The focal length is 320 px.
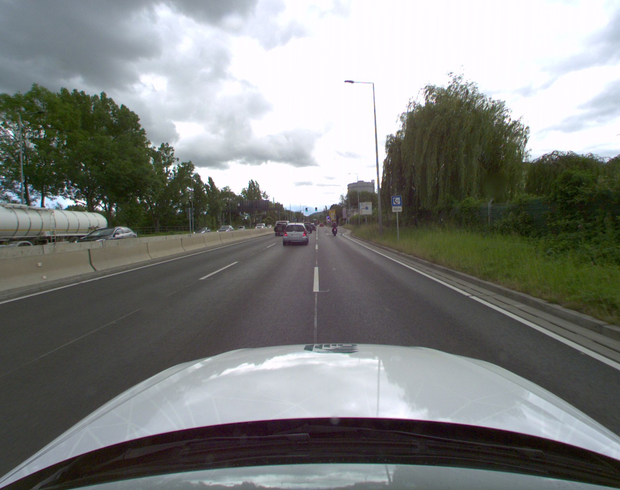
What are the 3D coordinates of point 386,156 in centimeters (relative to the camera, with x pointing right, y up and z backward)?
(678, 781, -2791)

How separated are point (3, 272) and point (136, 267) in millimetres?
4322

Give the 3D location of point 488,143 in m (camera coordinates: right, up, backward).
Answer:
(12.53, 7.08, -21.65)

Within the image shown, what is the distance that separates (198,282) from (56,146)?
36.7 metres

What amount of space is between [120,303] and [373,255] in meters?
10.5

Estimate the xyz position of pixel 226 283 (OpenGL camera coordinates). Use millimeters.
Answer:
(-2180, -980, -8718)

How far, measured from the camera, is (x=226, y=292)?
751cm

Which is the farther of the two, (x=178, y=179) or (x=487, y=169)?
(x=178, y=179)

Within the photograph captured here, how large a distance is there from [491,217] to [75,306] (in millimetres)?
16176

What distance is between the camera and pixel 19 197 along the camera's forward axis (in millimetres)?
39022

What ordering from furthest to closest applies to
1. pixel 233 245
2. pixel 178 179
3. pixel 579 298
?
pixel 178 179 > pixel 233 245 > pixel 579 298

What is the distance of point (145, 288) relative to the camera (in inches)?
323

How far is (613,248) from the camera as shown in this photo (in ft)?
22.6

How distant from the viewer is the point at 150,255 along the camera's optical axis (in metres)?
14.4

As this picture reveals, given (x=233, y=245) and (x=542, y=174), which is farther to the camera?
(x=233, y=245)

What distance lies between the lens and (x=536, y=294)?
578 cm

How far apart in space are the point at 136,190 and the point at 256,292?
3645cm

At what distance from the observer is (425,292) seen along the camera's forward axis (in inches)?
270

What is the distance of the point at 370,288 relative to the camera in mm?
7590

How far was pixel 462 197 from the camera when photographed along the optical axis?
2171 centimetres

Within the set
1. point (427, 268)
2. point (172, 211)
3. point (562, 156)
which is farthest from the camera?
point (172, 211)

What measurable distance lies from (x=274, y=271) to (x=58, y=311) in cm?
555

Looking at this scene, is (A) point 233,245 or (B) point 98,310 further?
(A) point 233,245
